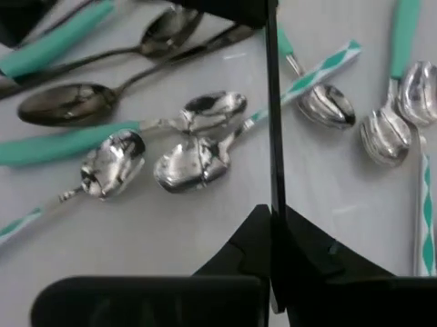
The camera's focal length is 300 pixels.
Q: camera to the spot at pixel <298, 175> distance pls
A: 213 millimetres
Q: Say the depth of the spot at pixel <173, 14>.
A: 241 millimetres
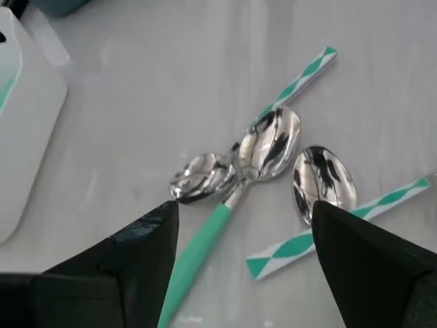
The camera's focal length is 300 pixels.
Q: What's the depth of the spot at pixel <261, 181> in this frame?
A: 216 millimetres
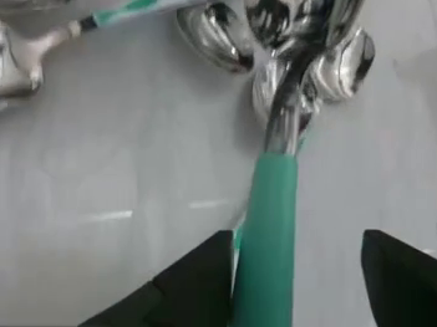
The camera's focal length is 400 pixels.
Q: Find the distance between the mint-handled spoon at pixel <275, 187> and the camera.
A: 100 millimetres
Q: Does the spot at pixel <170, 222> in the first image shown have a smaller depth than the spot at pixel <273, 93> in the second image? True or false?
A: true
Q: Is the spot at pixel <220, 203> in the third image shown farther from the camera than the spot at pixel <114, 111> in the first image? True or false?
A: false
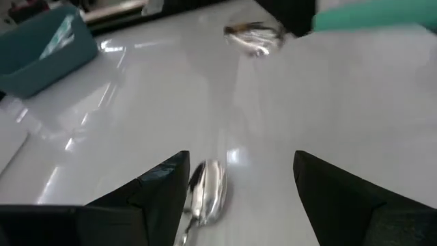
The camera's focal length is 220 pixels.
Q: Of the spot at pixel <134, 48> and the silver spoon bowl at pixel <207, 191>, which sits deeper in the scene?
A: the spot at pixel <134, 48>
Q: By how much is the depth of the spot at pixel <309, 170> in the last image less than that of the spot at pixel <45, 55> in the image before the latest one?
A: 96 millimetres
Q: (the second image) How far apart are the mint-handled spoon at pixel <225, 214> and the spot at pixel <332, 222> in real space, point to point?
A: 115 millimetres
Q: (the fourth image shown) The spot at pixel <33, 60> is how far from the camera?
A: 482 millimetres
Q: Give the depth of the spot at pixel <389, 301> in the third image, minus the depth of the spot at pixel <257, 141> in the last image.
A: -148 millimetres
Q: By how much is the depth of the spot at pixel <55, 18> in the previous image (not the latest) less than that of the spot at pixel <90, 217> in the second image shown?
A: 46 millimetres
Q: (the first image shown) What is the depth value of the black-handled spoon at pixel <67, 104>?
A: 224 millimetres
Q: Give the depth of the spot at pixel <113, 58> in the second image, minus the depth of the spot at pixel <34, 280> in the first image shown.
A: 117 millimetres
